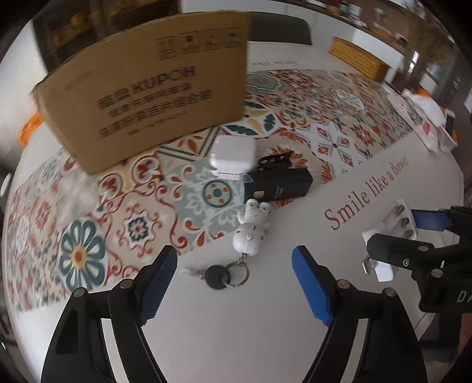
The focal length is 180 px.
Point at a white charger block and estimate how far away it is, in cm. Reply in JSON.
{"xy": [233, 155], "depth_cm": 17.1}
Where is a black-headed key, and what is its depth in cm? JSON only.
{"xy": [216, 275], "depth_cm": 14.3}
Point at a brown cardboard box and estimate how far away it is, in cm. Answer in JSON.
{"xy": [147, 88], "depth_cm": 13.8}
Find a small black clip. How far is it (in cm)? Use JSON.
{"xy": [275, 158], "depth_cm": 18.9}
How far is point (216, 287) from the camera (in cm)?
14.1
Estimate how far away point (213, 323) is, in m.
0.129
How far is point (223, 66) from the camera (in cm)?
15.2
